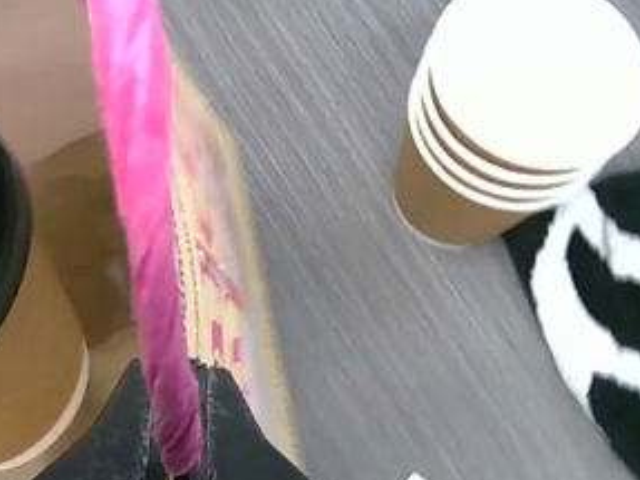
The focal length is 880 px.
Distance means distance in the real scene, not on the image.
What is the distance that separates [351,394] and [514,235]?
12.0 centimetres

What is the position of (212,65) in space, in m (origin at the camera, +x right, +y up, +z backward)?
(-0.061, 0.098, -0.492)

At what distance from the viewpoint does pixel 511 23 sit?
1.219ft

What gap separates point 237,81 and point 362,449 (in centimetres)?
21.1

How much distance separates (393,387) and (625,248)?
132mm

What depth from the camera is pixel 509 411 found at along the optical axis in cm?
45.2

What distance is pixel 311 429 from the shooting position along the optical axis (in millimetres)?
433

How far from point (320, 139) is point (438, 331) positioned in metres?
0.122

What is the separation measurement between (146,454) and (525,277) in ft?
1.286

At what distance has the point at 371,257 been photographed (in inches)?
18.43

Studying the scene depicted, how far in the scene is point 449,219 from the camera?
1.409 ft

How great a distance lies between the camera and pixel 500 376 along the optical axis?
1.500 ft

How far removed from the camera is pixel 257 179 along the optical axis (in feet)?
1.552

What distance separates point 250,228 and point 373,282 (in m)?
0.070

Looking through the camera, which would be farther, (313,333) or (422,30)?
(422,30)

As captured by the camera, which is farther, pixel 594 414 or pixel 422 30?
pixel 422 30

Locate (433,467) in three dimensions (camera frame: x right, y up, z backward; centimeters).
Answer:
(5.5, -11.2, -43.6)

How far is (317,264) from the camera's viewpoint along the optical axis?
1.518ft

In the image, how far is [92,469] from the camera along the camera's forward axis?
0.092 m

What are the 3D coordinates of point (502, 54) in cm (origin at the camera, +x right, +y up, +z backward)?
(7.2, 7.4, -36.6)
